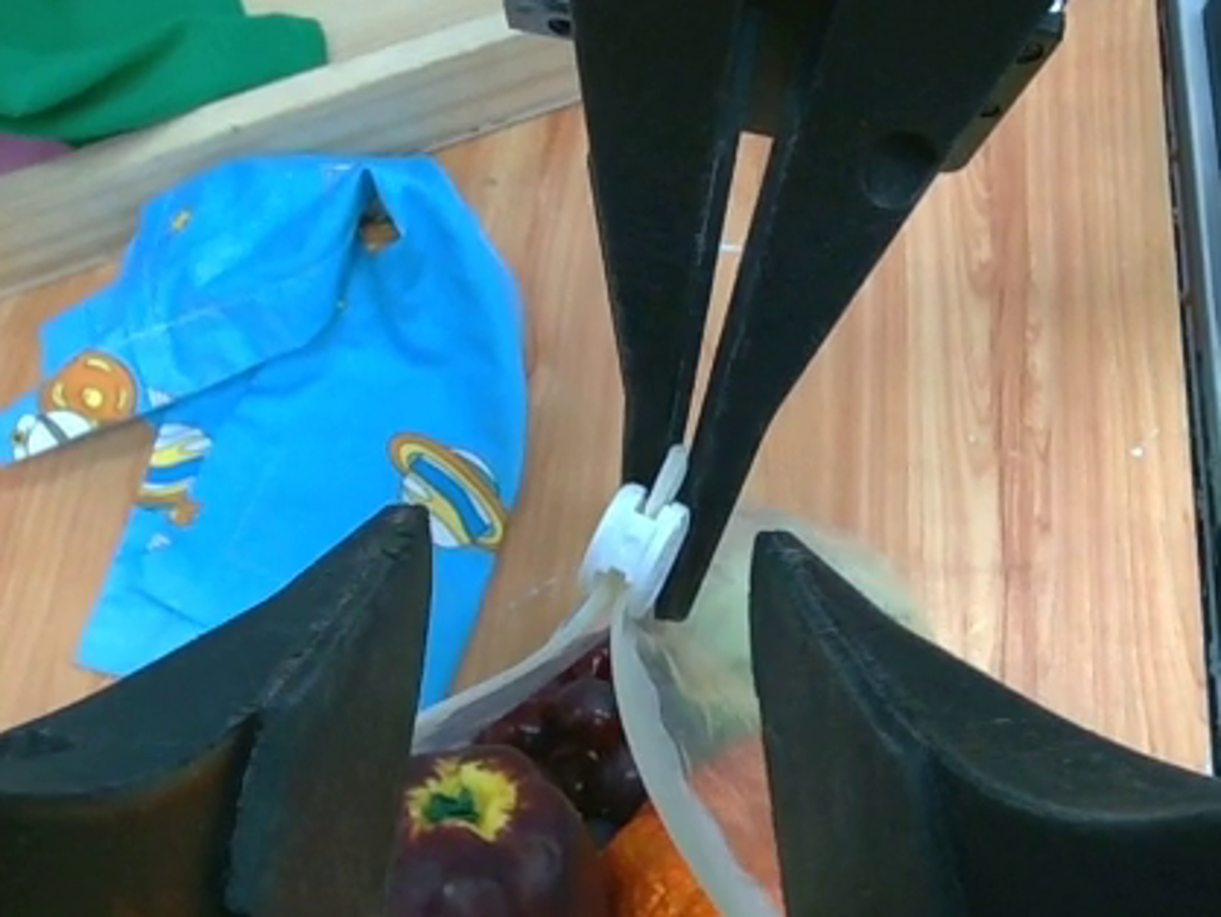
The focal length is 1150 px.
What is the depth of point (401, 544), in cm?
13.0
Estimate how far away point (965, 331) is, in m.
0.445
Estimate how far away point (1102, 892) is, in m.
0.048
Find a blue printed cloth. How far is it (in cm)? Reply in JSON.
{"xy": [267, 392], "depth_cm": 44.2}
